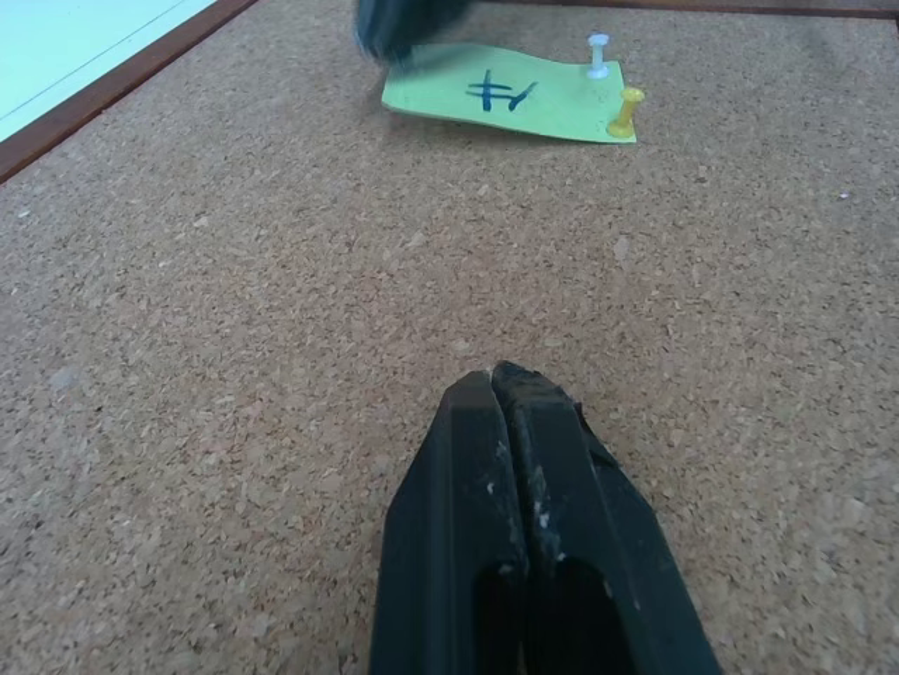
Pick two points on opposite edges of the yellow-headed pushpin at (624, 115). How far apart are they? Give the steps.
Actual size ≈ 1.3 cm
Edge pixels: (619, 136), (632, 88)
Size in pixels = √((632 - 619)² + (136 - 88)²) = 50 px
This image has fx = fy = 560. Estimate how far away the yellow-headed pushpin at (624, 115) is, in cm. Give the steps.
Depth = focal length × actual size / size in pixels = 560 × 1.3 / 50 = 14.6 cm
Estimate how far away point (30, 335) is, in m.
0.13
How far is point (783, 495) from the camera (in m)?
0.09
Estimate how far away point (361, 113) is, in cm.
17.8
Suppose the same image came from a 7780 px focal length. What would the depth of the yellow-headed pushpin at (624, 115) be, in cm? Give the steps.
Depth = focal length × actual size / size in pixels = 7780 × 1.3 / 50 = 202.3 cm
